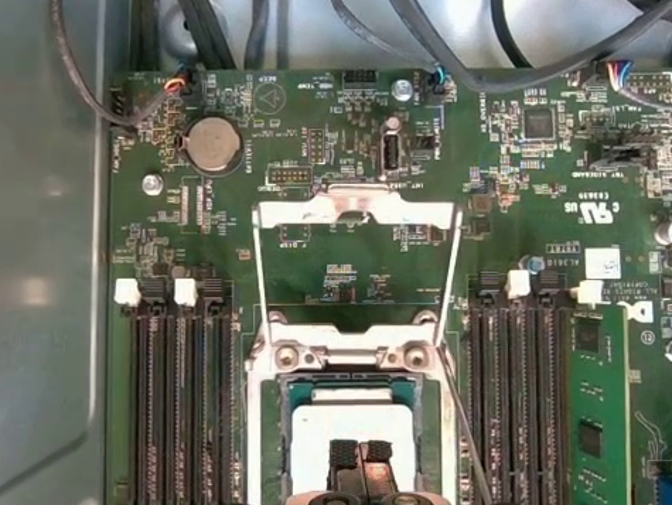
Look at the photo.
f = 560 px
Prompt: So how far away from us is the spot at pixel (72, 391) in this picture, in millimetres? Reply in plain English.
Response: From the viewpoint of this photo, the spot at pixel (72, 391) is 186 mm away.

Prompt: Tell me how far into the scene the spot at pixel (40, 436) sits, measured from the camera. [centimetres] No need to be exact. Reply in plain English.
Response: The z-distance from the camera to the spot at pixel (40, 436) is 17 cm.

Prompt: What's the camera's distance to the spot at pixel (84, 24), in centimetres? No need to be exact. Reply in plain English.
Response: The camera sees the spot at pixel (84, 24) at a depth of 19 cm.

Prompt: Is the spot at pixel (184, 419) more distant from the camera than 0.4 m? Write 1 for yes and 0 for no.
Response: 0

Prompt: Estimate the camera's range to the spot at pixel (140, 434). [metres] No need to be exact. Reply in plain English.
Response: The spot at pixel (140, 434) lies at roughly 0.20 m from the camera.

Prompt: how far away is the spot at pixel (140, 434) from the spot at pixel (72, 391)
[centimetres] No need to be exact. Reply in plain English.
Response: From the spot at pixel (72, 391) to the spot at pixel (140, 434) it is 3 cm.

